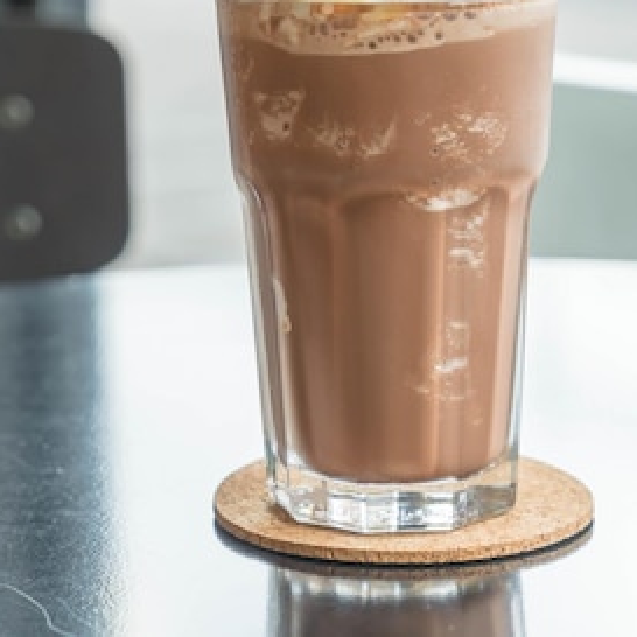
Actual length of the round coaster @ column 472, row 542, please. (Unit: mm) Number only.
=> 98
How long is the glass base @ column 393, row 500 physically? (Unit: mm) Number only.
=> 65
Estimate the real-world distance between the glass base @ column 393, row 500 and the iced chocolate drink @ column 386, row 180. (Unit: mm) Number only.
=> 87
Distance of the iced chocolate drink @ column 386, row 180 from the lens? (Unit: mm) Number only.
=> 949
